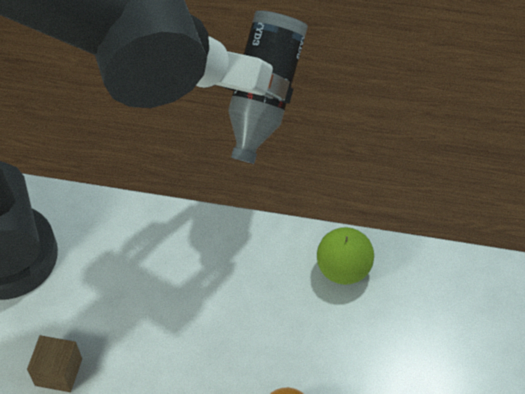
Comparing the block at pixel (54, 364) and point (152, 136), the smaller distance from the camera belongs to the block at pixel (54, 364).
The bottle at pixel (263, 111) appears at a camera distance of one hundred twenty-six centimetres.
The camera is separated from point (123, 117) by two hundred thirty-seven centimetres.
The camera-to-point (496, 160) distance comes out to two hundred twenty-seven centimetres.
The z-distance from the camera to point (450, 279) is one hundred thirty-six centimetres.
